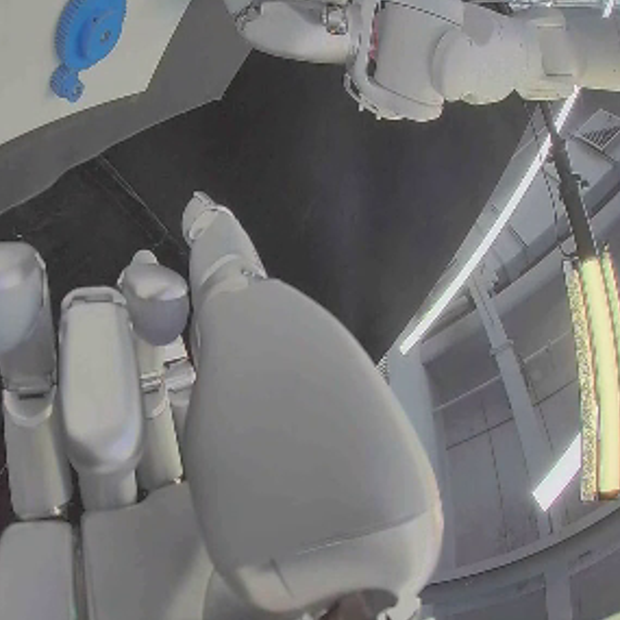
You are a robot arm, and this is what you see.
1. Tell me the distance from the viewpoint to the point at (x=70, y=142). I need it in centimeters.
21.0 centimeters
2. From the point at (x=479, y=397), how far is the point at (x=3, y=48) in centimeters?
315.3 centimeters
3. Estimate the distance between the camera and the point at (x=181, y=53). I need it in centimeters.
30.8 centimeters
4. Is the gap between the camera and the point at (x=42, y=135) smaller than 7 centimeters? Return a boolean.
false
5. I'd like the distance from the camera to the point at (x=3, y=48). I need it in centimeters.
7.5 centimeters
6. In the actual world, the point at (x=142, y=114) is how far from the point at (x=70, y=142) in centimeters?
15.0 centimeters
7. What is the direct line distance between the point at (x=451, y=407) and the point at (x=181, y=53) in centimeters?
313.8 centimeters
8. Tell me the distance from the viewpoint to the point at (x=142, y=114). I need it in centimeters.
33.1 centimeters
